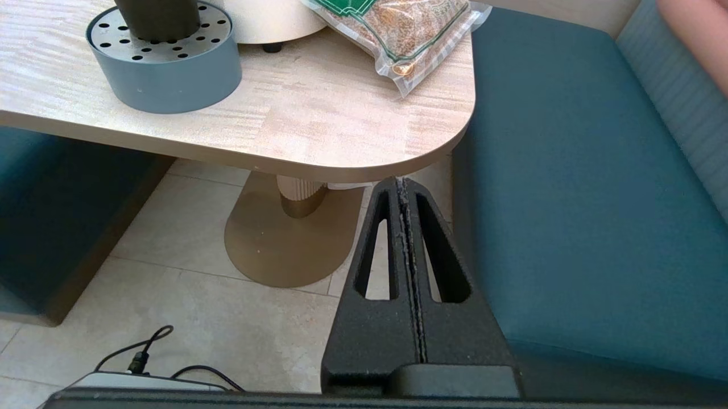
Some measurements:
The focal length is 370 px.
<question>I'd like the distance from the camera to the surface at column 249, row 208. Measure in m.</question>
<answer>1.166 meters</answer>
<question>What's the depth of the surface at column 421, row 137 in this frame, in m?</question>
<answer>0.330 meters</answer>
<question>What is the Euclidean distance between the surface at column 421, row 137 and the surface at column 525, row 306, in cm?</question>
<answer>36.1 centimeters</answer>
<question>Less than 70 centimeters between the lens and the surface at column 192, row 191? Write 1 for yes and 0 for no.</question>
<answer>0</answer>
